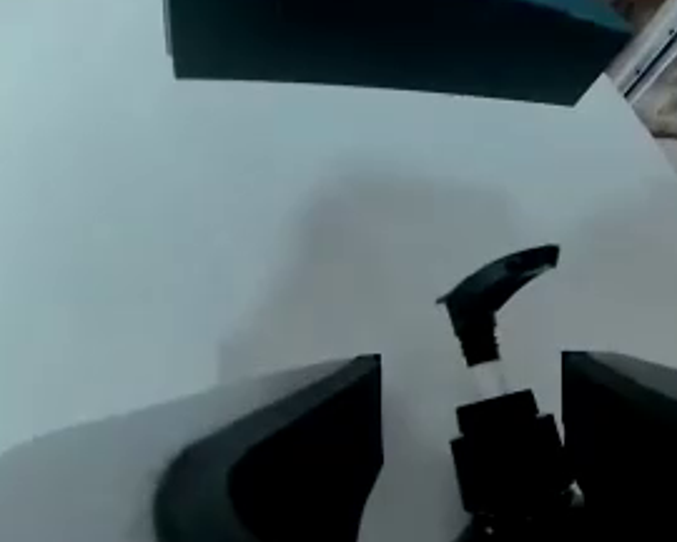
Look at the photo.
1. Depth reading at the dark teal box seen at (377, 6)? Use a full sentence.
From the viewpoint of this photo, the dark teal box seen at (377, 6) is 13.3 cm away.
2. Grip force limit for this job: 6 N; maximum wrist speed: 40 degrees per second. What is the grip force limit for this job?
6 N
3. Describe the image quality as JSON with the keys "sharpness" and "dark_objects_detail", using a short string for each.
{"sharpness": "somewhat soft", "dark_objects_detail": "mostly lost in black"}
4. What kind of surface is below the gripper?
It is a plain, smooth, pale surface that looks like a white tabletop.
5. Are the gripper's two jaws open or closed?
The jaws are open, with a gap between them.
